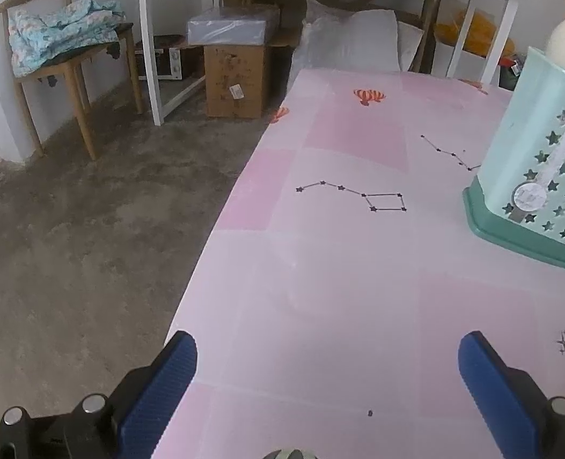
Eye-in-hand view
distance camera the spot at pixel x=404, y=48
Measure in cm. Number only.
120.6

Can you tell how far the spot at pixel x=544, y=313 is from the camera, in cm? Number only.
17.2

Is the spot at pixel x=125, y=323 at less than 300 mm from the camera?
no

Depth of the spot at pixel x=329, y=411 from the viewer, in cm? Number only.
13.9

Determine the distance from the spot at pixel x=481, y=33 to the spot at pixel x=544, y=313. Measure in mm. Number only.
1902

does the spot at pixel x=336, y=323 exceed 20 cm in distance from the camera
no

